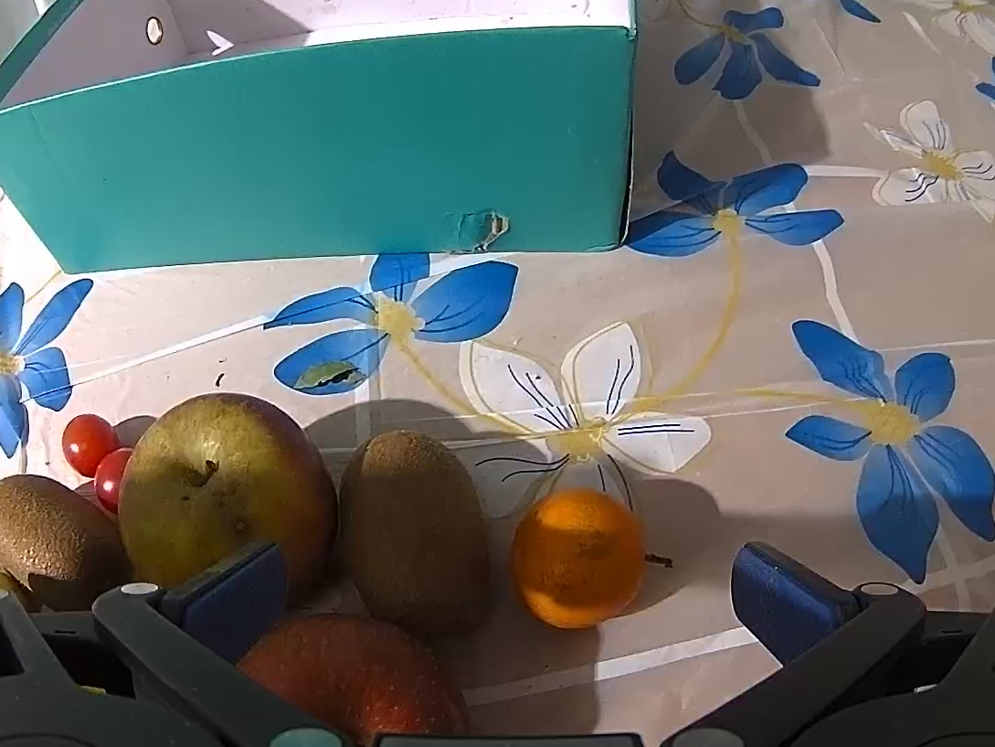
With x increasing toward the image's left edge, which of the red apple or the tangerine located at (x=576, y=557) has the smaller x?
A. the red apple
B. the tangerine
B
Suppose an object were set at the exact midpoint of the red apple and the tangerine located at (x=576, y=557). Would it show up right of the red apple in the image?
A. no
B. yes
B
